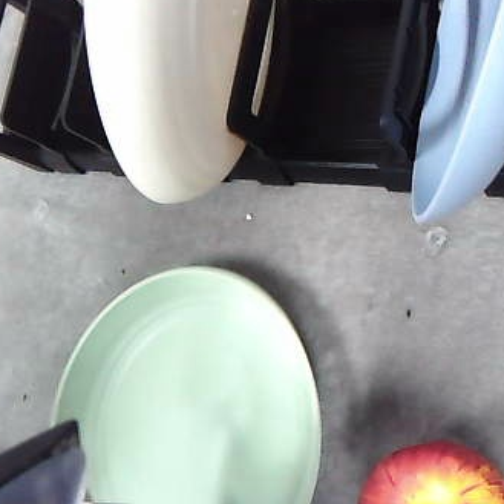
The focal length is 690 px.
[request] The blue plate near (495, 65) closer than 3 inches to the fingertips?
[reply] no
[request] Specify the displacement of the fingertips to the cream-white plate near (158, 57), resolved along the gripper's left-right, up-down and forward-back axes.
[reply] left: 2.7 inches, up: 2.6 inches, forward: 7.0 inches
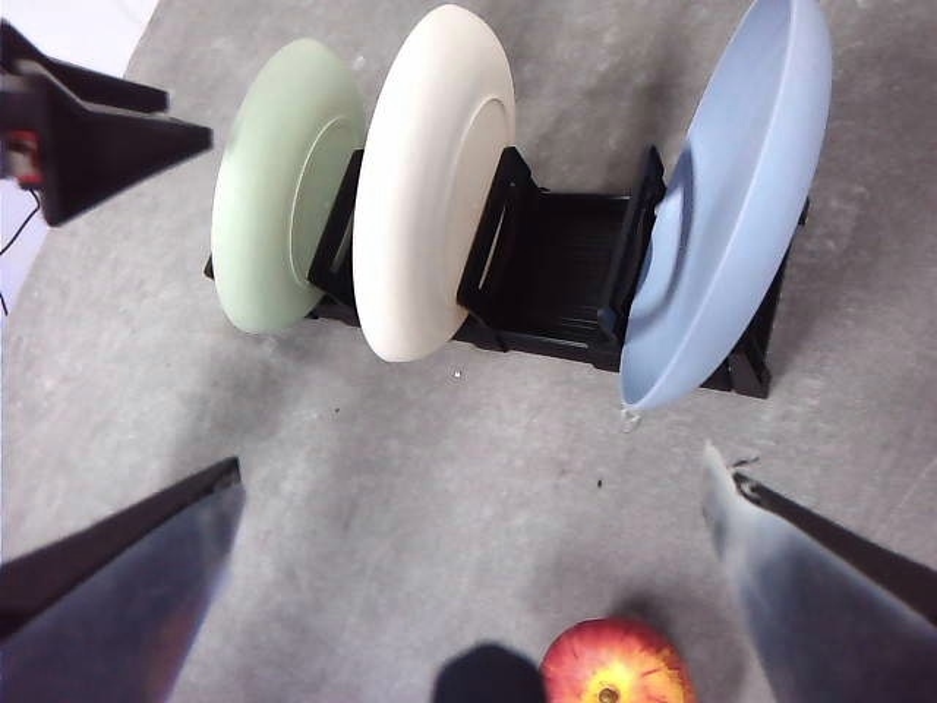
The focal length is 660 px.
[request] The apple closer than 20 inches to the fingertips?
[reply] yes
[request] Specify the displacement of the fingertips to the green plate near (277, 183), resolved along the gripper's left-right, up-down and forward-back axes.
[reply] left: 4.6 inches, up: 0.9 inches, forward: 11.1 inches
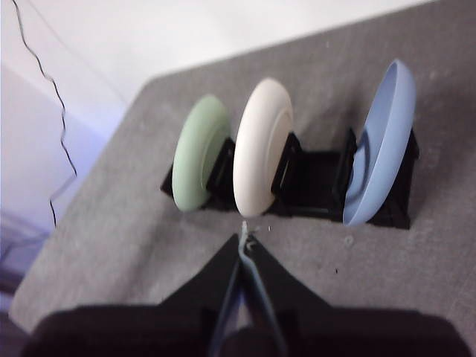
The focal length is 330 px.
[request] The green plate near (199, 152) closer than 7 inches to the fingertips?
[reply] no
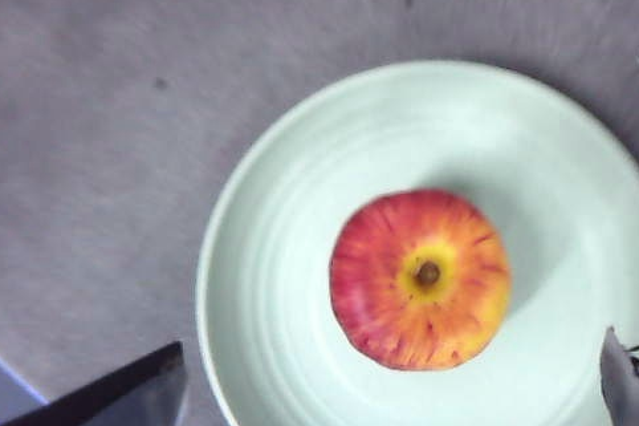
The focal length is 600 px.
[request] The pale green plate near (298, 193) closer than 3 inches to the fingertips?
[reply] no
